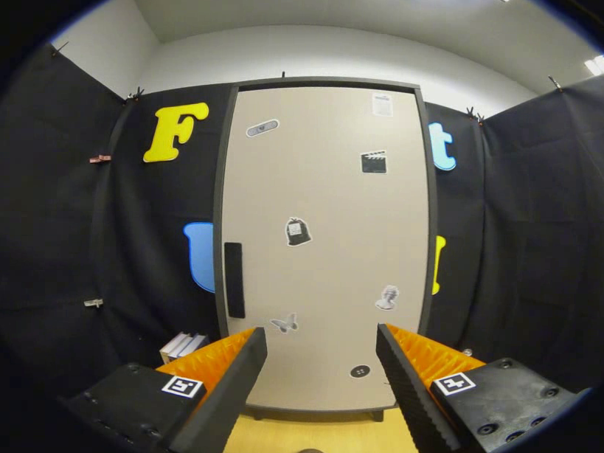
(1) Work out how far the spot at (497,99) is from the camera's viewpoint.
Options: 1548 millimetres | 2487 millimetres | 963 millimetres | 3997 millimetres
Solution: 963 millimetres
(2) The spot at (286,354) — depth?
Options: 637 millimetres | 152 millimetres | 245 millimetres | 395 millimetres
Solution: 395 millimetres
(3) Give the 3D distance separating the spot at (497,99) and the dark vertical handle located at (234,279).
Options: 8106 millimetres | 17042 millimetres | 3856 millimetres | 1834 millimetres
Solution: 1834 millimetres
